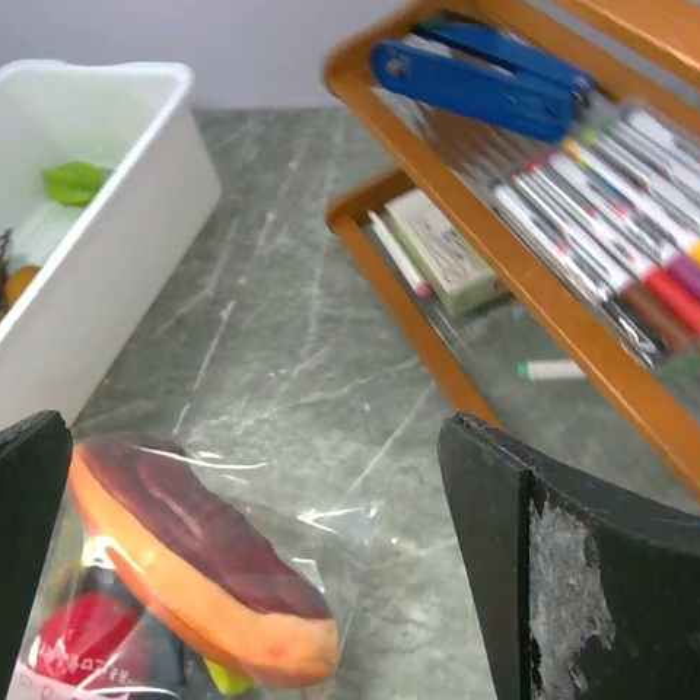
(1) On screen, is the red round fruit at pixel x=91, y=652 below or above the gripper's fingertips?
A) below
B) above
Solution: A) below
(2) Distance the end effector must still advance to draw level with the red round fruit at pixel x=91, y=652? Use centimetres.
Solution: 1.8 centimetres.
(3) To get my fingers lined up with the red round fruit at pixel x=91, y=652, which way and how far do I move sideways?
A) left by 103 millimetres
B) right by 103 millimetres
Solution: A) left by 103 millimetres
